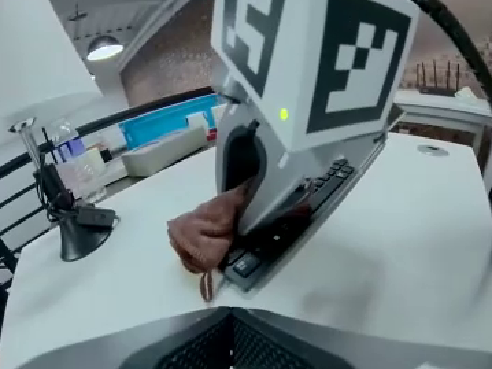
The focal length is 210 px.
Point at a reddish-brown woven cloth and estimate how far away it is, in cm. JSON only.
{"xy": [199, 235], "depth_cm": 16.7}
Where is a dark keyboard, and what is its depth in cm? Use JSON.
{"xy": [254, 254], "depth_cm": 17.8}
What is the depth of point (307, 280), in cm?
16.2
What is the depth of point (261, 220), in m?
0.162
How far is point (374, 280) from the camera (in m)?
0.144
